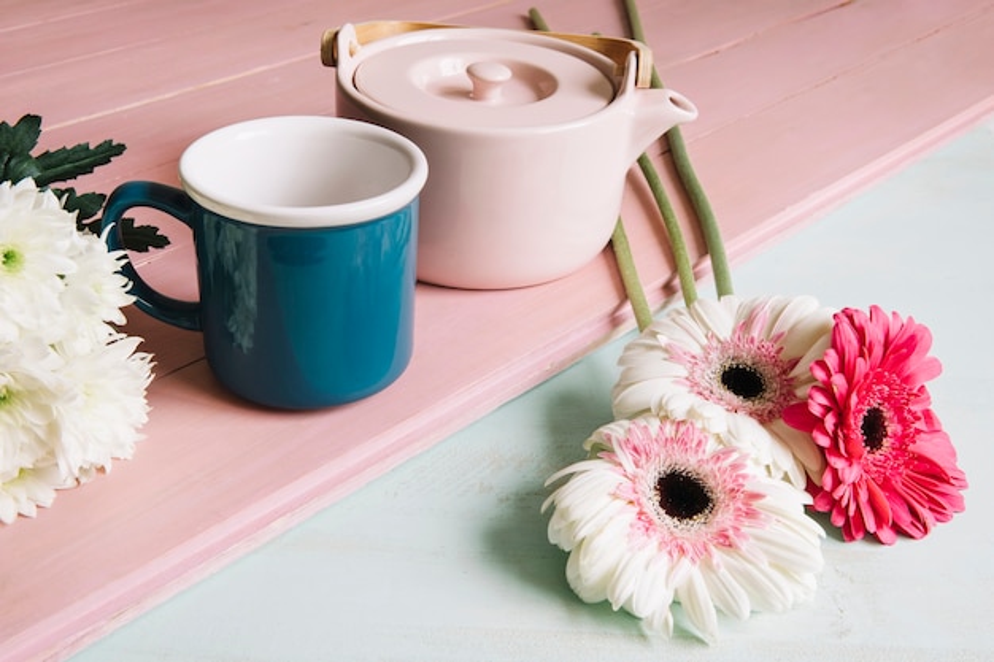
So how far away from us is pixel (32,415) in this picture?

Approx. 0.561 meters.

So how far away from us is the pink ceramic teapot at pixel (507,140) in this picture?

Approx. 0.650 meters.

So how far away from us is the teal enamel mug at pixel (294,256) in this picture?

Approx. 0.581 meters.

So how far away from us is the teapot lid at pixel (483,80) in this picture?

Approx. 0.665 meters.

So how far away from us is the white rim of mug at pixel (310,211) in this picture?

Approx. 0.573 meters.

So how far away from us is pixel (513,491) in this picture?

Approx. 0.626 meters.

